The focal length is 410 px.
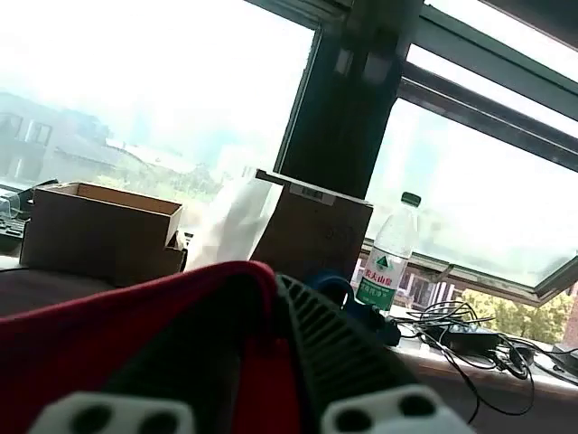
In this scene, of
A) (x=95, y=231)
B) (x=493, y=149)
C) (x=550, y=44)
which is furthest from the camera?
(x=493, y=149)

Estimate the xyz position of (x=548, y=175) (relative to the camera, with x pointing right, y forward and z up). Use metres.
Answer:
(0.774, 1.275, 0.130)

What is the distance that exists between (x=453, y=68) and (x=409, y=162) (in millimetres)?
275

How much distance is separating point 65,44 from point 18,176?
1.128 feet

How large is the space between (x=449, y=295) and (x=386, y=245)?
0.50 metres

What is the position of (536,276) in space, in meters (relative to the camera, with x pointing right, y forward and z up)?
(0.787, 1.361, -0.195)

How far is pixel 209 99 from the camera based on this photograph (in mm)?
1055

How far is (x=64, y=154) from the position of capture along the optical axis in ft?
3.37

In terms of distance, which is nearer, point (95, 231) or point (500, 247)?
point (95, 231)

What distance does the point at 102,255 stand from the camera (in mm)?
696

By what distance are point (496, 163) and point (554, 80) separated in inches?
10.78

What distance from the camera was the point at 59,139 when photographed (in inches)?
40.08

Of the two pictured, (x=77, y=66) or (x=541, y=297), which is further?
(x=541, y=297)

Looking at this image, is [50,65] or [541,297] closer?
[50,65]

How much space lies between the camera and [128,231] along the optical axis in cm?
70.5

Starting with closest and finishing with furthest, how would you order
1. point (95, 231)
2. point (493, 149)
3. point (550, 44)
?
point (95, 231)
point (550, 44)
point (493, 149)

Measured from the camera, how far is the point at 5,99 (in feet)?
3.21

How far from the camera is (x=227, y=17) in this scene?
1.01 metres

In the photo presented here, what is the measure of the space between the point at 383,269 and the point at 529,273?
744 mm

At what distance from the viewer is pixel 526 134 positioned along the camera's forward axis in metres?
1.19

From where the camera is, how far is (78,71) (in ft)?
3.25

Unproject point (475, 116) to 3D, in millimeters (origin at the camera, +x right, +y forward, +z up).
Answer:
(495, 1156, 286)

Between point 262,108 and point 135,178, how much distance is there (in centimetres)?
37.7
